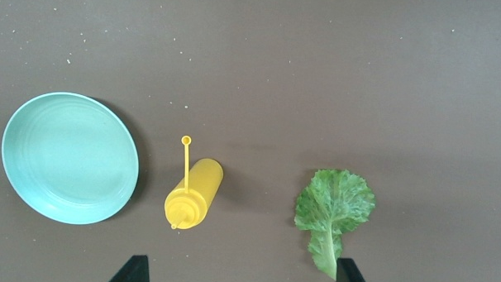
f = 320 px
If the image were flipped only top to bottom, which side of the lettuce leaf @ [335, 204] would the yellow bottle @ [188, 203] be on, left or right?
left
Suppose the lettuce leaf @ [335, 204] got nudged directly away from the yellow bottle @ [188, 203]. Would it move to the left or right in the image?
right
If you pull the mint-green plate @ [70, 155] toward the centre of the photo, on which side of it are you, left or right?
right
